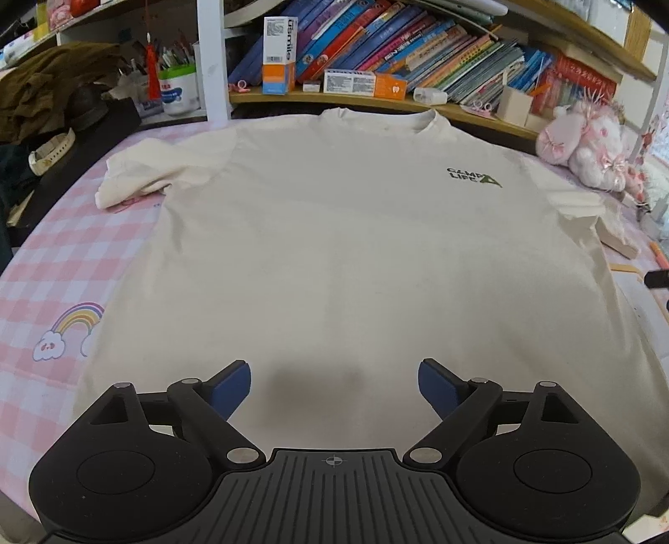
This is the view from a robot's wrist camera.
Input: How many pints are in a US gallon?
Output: There are 8 pints in a US gallon.
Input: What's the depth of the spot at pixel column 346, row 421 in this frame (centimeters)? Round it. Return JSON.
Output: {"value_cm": 16}
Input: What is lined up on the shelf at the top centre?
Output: A row of books
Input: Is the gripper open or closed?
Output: Open
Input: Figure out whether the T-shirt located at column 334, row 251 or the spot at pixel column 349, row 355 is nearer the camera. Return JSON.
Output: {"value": "spot at pixel column 349, row 355"}
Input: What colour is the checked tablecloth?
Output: Pink and white
